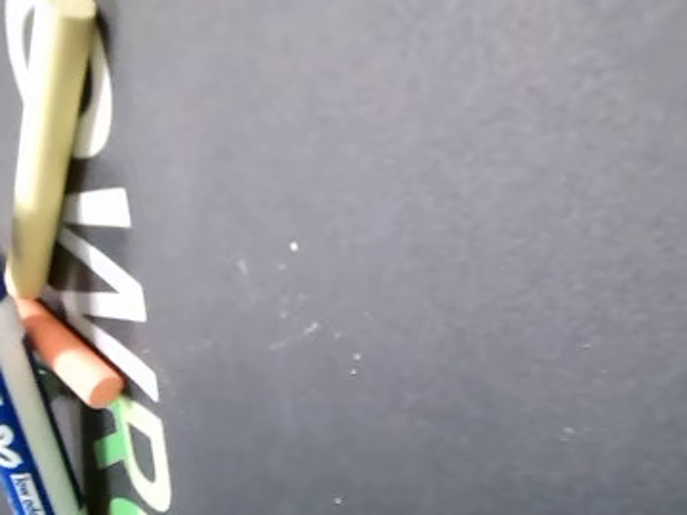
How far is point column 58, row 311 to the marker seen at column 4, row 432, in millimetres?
Approx. 32 mm
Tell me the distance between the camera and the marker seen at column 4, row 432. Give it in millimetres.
Approx. 166 mm
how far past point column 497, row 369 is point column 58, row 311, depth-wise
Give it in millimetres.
Approx. 89 mm
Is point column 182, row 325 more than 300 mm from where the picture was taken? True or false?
False
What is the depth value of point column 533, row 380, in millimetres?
Approx. 83 mm
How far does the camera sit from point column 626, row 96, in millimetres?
Approx. 68 mm
